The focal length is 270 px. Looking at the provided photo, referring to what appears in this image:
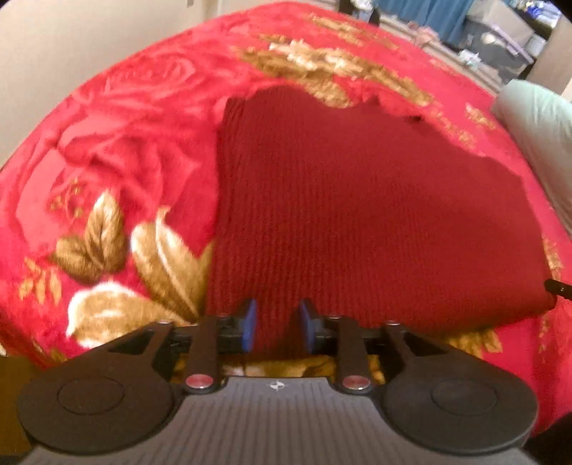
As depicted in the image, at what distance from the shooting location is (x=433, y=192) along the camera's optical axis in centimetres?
24.8

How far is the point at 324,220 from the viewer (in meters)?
0.198

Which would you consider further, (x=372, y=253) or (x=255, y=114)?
(x=255, y=114)

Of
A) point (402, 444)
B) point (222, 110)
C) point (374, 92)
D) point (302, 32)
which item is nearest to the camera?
point (402, 444)

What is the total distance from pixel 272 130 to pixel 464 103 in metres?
0.879

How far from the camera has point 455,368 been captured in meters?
0.057

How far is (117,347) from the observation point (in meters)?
0.071

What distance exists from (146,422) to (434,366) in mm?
75

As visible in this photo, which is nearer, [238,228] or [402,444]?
[402,444]

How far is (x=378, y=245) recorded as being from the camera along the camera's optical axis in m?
0.195

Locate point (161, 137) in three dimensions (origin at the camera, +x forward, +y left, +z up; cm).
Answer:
(25.0, 12.5, 10.9)

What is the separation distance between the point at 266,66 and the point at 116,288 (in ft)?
1.408

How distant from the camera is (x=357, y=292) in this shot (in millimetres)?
171

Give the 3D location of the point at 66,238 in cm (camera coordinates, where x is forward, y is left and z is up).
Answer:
(17.7, 18.4, 0.2)

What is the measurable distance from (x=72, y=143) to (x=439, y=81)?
1.087 meters

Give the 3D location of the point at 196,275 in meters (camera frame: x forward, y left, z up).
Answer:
(0.194, 0.062, -0.027)

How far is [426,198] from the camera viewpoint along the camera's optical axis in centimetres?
24.0

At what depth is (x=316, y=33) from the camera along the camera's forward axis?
2.099 ft

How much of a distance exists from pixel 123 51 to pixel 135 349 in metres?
1.722

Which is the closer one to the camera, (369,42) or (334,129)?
(334,129)

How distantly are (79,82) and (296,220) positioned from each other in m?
1.451

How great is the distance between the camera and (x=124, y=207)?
0.671 feet

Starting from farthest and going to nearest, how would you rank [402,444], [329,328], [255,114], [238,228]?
[255,114] > [238,228] > [329,328] > [402,444]
